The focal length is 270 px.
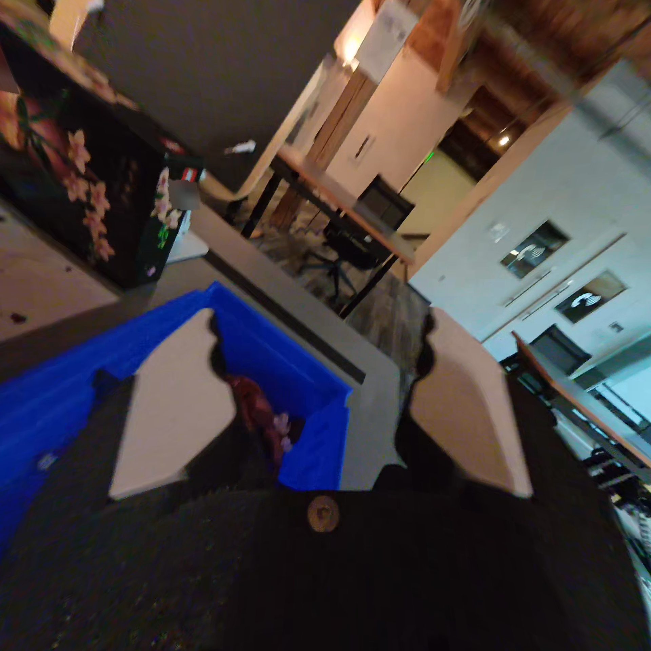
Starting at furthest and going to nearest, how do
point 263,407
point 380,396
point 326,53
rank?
point 380,396, point 326,53, point 263,407

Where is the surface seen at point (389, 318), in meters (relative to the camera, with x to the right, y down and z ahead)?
(0.712, -0.081, 3.026)

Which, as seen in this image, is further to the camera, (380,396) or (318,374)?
(380,396)

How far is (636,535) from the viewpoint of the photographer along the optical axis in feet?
8.47

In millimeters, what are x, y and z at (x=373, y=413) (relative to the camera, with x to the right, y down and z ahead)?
(89, 164, 508)

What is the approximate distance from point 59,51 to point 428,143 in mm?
5786

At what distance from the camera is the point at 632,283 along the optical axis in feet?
12.33

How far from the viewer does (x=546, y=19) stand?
9.268 ft

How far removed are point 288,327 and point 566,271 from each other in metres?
4.94

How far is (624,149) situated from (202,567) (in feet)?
16.82

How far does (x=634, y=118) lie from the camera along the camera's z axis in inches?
115.71

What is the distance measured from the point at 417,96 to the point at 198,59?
5792 millimetres

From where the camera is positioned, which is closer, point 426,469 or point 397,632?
point 397,632

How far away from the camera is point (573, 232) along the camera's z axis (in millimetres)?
3719

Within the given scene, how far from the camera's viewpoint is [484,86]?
4558 mm

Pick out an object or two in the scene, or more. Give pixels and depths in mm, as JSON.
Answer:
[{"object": "blue bin", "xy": [253, 352], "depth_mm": 338}]

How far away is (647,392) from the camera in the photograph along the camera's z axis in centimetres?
378.5

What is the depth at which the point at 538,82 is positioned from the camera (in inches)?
146.35
